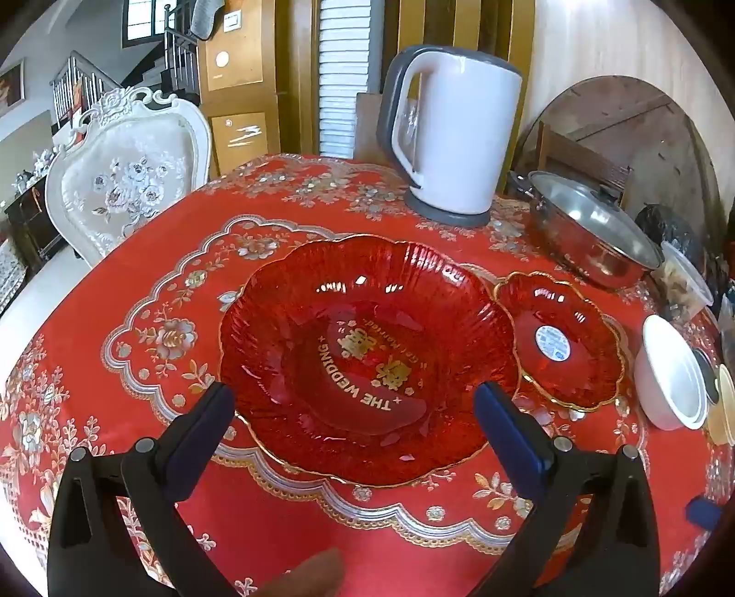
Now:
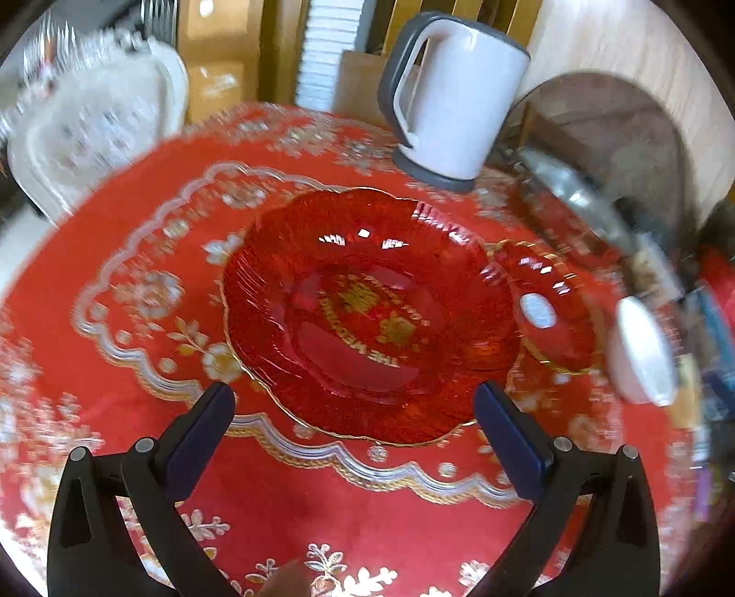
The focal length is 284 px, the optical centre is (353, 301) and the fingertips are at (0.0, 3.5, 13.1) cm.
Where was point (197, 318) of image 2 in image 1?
[208, 361]
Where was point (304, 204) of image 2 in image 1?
[302, 255]
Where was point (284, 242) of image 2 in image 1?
[281, 292]
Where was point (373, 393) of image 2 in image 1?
[362, 435]
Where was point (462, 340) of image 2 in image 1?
[458, 380]
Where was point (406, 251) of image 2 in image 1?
[402, 294]
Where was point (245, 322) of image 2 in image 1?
[236, 369]
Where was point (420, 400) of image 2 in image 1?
[409, 441]
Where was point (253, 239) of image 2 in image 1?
[251, 290]
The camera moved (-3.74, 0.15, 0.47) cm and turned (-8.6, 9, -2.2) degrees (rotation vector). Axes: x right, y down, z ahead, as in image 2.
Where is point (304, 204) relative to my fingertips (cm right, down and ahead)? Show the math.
In image 1: (302, 255)
Lens distortion: small
Without the rotation = (302, 255) rotated by (8.6, -9, 2.2) degrees = (254, 204)
Shift in x = 254 - 304 = -50 px
Pixels from centre = 254 - 353 = -99 px
Depth = (focal length * move right - pixels from centre * move ahead) / shift = (284 * (-3.74) - (-99) * 0.47) / (-50) = (-1062.16 - (-46.53)) / (-50) = -1015.63 / (-50) = 20.3 cm
Right of the camera: about -3.7 cm
Down from the camera: about -7.2 cm
From the fingertips = (right, down, depth) - fingertips = (-3.7, -7.2, 20.3) - (0.0, 3.5, 13.1) = (-3.7, -10.7, 7.2) cm
Between the fingers? no
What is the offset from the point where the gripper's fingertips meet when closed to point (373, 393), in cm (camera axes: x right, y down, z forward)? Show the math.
In image 1: (362, 435)
Lens distortion: small
Without the rotation = (362, 435) rotated by (8.6, -9, 2.2) degrees = (314, 386)
Shift in x = 314 - 373 = -59 px
Pixels from centre = 314 - 353 = -39 px
Depth = (focal length * move right - pixels from centre * move ahead) / shift = (284 * (-3.74) - (-39) * 0.47) / (-59) = (-1062.16 - (-18.33)) / (-59) = -1043.83 / (-59) = 17.7 cm
Right of the camera: about 1.3 cm
Down from the camera: about 6.0 cm
From the fingertips = (right, down, depth) - fingertips = (1.3, 6.0, 17.7) - (0.0, 3.5, 13.1) = (1.3, 2.5, 4.6) cm
Between the fingers? no
